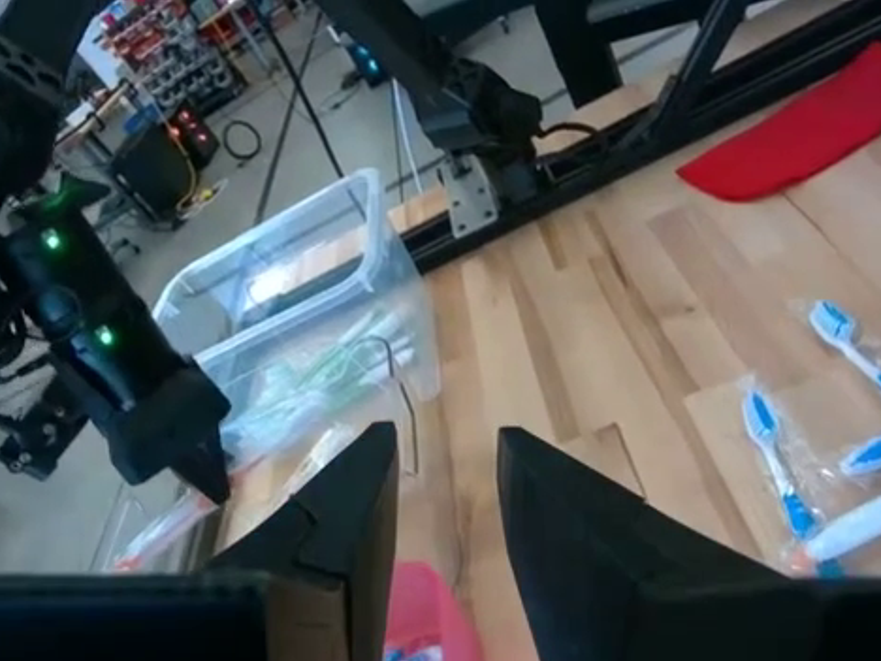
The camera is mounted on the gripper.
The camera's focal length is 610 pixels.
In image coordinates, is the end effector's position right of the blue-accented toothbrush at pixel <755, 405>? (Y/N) N
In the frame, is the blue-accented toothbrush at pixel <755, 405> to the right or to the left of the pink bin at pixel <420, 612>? right
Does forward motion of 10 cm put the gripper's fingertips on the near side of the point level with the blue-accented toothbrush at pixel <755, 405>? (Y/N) Y
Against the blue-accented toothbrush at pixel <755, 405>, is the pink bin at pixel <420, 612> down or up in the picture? down
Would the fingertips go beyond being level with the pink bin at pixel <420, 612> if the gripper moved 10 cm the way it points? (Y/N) N
